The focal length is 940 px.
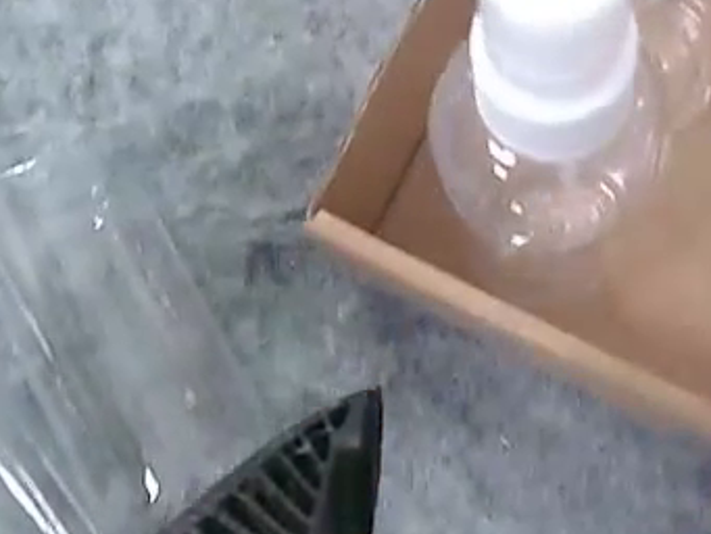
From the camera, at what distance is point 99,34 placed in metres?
0.276

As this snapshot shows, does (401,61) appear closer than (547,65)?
No

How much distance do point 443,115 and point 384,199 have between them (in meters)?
0.079

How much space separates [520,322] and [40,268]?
14.0cm

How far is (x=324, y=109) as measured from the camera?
259mm

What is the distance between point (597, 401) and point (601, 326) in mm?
19

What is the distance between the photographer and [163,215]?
0.259m

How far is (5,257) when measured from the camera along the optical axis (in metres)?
0.263

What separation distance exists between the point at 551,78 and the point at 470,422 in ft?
0.402

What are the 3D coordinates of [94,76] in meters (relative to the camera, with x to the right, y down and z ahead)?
(-0.071, -0.052, 0.272)

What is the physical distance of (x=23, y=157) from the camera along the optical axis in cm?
26.9

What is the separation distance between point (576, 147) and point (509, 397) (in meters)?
0.100

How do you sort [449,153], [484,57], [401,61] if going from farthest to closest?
[401,61]
[449,153]
[484,57]

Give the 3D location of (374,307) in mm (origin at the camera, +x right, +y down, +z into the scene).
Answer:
(5, 10, 243)

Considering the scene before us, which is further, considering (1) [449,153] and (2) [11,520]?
(2) [11,520]

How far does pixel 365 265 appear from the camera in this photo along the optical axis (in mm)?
209

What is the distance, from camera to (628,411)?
22.6 cm

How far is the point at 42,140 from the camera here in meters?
0.270

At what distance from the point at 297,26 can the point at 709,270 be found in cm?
13.1

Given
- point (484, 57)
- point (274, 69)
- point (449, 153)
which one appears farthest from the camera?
point (274, 69)

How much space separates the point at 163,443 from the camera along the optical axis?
9.59 inches

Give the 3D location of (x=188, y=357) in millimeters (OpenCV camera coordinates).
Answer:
(-42, 23, 248)

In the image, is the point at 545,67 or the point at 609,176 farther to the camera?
the point at 609,176
